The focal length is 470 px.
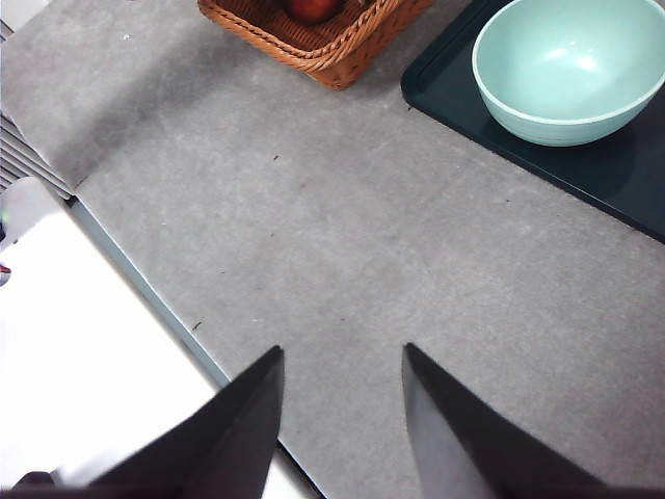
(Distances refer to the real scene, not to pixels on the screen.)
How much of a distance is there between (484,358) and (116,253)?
0.32m

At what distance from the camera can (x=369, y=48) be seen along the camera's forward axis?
0.40 metres

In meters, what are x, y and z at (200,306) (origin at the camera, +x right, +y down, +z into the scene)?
(-0.111, 0.046, 0.369)

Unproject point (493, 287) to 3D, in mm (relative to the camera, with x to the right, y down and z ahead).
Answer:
(101, 26, 310)

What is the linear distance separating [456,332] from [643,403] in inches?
4.22

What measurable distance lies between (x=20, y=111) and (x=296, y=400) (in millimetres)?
500

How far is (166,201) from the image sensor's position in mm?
427

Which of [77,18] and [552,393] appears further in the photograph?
[77,18]

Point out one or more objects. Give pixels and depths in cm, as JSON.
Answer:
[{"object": "table", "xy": [416, 260], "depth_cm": 33.3}]

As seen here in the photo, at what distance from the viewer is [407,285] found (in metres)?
0.33

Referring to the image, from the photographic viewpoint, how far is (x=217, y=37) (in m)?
0.51

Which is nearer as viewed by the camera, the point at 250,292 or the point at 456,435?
the point at 456,435

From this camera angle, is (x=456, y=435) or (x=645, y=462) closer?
(x=456, y=435)

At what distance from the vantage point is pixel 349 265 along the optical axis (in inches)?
13.63

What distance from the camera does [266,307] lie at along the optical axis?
352 millimetres

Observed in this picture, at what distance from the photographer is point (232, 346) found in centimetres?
34.6

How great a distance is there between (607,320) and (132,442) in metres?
0.33

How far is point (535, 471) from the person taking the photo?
0.07 metres
